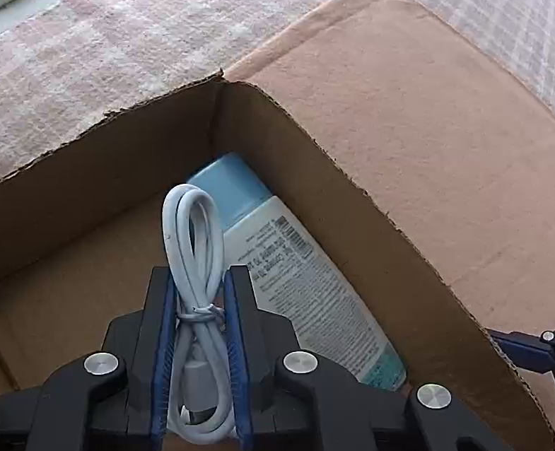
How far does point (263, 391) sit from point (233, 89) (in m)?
0.137

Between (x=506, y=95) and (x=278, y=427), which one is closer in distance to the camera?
(x=278, y=427)

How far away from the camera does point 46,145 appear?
20.8cm

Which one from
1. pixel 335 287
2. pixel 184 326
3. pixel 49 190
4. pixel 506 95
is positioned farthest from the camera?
pixel 506 95

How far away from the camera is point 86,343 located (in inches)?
6.67

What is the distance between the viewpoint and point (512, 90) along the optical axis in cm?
33.8

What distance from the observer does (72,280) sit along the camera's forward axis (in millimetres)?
178

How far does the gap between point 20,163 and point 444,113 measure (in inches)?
10.93

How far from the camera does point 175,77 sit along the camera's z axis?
0.251m

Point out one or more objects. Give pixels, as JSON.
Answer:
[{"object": "cable", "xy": [196, 264]}]

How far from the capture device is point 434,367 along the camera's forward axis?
182 mm

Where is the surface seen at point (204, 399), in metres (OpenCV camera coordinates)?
(-0.019, 0.051, 0.118)

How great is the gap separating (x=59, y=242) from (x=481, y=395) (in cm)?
20.2

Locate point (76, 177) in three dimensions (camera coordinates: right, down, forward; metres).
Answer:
(-0.079, -0.018, 0.158)

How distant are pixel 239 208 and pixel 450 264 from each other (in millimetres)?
137

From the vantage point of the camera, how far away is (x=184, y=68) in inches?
10.08

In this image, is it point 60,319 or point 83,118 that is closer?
point 60,319

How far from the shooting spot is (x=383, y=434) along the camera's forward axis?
0.236ft
